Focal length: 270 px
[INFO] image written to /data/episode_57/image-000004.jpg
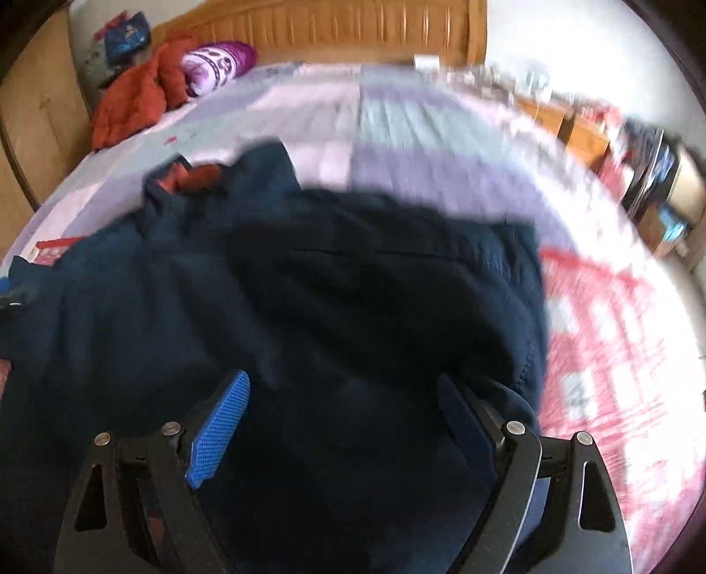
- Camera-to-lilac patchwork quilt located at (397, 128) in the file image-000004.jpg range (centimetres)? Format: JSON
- {"answer_cm": 43.2}
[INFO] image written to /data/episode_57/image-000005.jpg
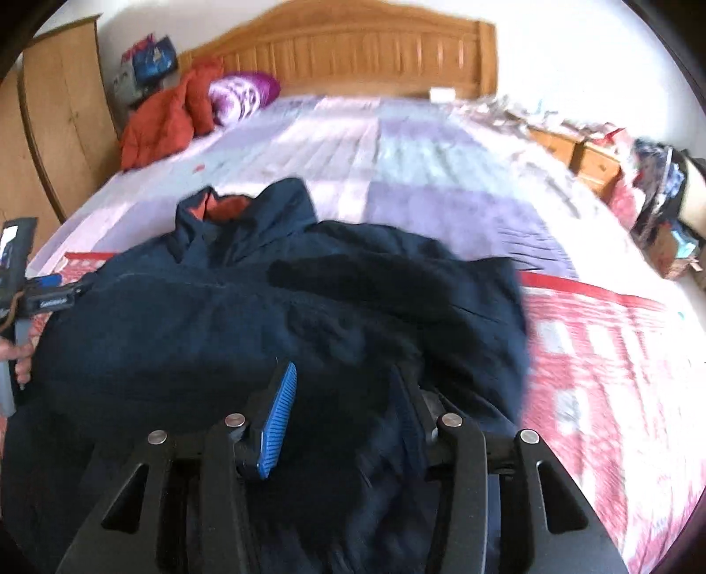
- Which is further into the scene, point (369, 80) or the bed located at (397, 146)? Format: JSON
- {"answer": "point (369, 80)"}
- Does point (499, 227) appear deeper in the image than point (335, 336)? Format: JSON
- {"answer": true}
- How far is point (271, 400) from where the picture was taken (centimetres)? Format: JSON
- {"answer_cm": 8.5}
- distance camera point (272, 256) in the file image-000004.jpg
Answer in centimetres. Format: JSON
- {"answer_cm": 16.7}
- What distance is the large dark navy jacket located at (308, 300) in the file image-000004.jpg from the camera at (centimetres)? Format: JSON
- {"answer_cm": 15.0}
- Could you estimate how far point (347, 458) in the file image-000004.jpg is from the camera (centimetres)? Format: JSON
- {"answer_cm": 10.6}
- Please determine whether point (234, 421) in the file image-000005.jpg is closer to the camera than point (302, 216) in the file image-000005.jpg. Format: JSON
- {"answer": true}
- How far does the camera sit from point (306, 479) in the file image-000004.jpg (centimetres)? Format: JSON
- {"answer_cm": 10.1}
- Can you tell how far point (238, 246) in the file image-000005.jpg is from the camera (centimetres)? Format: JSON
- {"answer_cm": 26.9}
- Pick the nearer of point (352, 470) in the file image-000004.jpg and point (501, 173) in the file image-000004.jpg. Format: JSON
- {"answer": "point (352, 470) in the file image-000004.jpg"}
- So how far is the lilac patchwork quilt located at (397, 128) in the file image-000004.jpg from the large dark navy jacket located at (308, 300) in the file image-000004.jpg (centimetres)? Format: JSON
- {"answer_cm": 43.8}
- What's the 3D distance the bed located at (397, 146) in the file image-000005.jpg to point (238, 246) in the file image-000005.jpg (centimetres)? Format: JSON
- {"answer_cm": 50.5}
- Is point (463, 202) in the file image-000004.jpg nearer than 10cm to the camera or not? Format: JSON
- {"answer": false}
